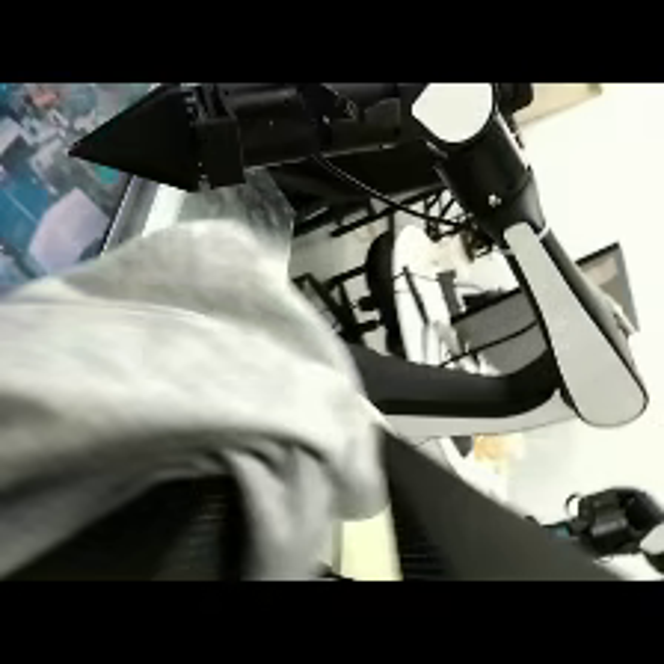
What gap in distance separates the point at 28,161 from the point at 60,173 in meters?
0.040

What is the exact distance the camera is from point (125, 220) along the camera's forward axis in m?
0.744

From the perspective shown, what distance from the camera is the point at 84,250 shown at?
66.7cm

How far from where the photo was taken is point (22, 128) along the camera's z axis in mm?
630

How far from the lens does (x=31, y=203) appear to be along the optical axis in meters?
0.618

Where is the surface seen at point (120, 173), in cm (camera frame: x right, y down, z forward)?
(-20.2, -18.1, 75.8)

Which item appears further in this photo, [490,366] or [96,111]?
[490,366]

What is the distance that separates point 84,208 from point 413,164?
1.036 metres

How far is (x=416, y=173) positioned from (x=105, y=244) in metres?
1.042

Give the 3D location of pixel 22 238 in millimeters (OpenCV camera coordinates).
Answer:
(-241, -88, 597)

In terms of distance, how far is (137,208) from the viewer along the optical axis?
0.768m

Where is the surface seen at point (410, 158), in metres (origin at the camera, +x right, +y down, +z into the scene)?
(0.222, -0.408, 1.568)

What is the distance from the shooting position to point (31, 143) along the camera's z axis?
638 millimetres

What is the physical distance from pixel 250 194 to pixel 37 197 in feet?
1.517

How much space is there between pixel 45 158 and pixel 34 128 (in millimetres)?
27

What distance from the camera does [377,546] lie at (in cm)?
99.4

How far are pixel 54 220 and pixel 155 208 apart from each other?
0.172 meters

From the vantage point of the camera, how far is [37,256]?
608mm

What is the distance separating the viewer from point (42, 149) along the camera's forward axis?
25.73 inches

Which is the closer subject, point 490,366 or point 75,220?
point 75,220
